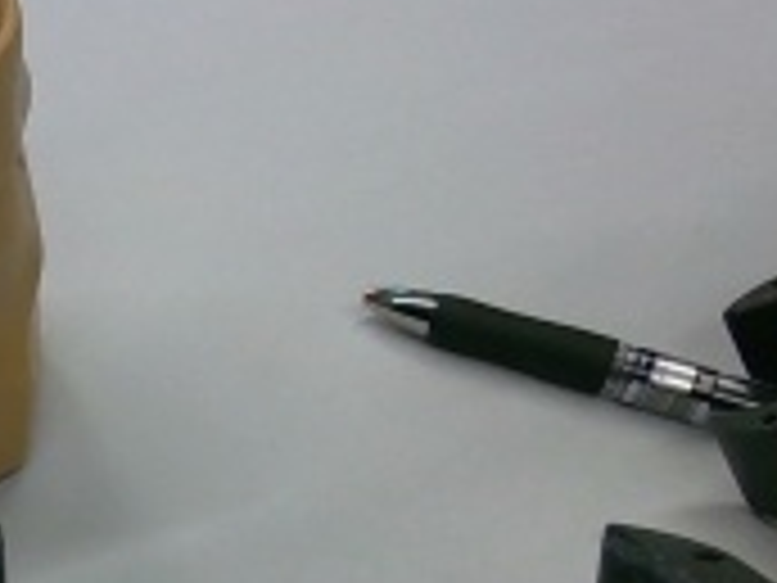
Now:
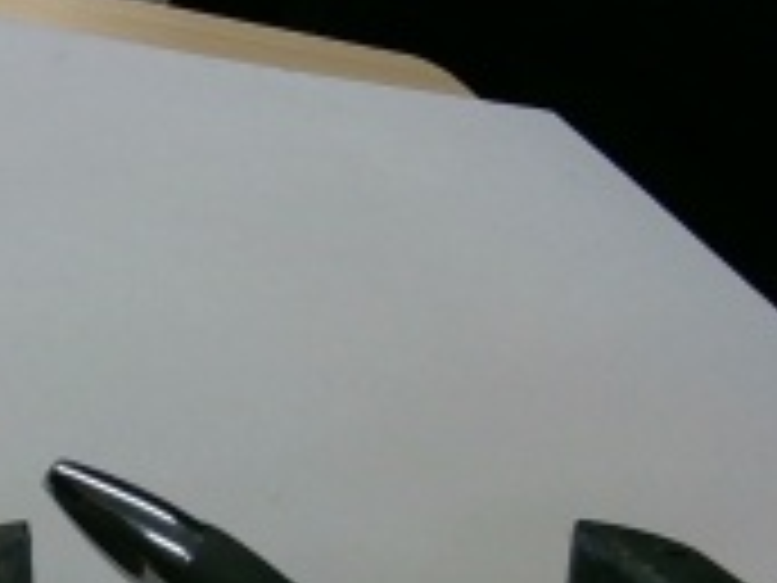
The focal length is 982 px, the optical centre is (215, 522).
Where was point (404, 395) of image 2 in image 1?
out of view
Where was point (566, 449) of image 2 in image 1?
out of view
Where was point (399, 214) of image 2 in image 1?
out of view
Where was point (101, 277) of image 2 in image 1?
[483, 85]
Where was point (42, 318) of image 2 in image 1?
[443, 127]
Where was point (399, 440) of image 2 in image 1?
out of view
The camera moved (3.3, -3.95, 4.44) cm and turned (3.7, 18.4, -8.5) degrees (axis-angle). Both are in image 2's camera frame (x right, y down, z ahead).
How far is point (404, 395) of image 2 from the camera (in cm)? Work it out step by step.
Match in image 1: out of view, so can't triangulate
Depth by eye ≈ 30.8 cm
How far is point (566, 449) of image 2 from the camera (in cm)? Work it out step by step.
Match in image 1: out of view, so can't triangulate
Depth by eye ≈ 32.7 cm
